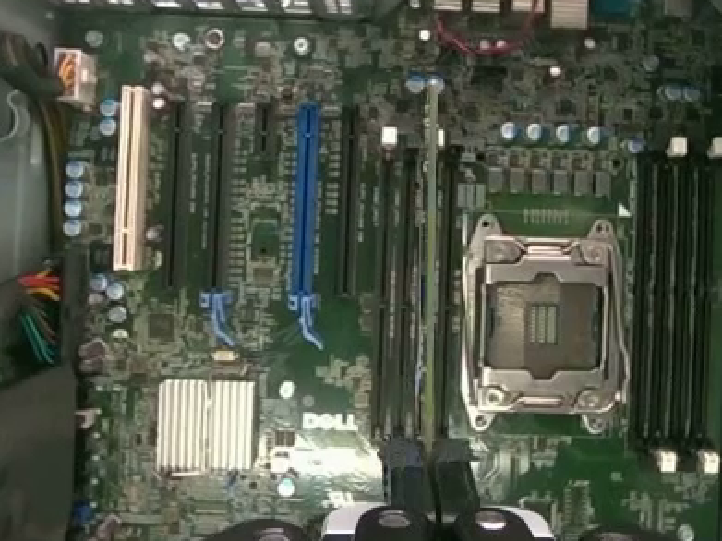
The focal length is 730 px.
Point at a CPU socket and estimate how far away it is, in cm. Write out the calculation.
Pixel: (541, 335)
Endpoints: (544, 239), (544, 412)
Size in the image = 412 − 239 = 173 px
Actual size ≈ 8.3 cm
Distance = focal length × actual size ÷ size in the image = 730 × 8.3 ÷ 173 = 35.0 cm
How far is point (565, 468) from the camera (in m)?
0.349
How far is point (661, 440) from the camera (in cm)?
34.4
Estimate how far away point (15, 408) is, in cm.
27.0
